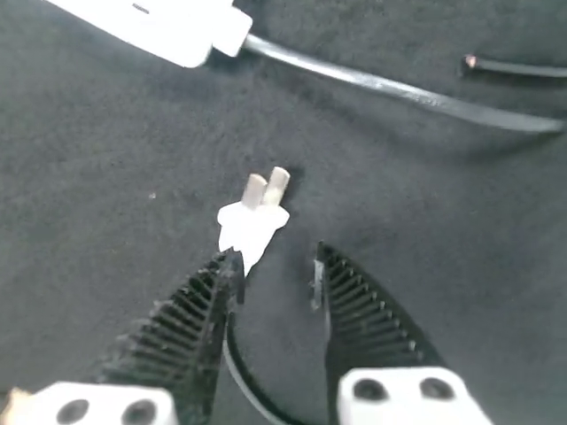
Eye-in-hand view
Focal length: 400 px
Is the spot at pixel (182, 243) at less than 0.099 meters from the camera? no
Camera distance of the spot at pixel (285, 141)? about 0.137 meters
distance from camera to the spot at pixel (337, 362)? about 0.085 meters
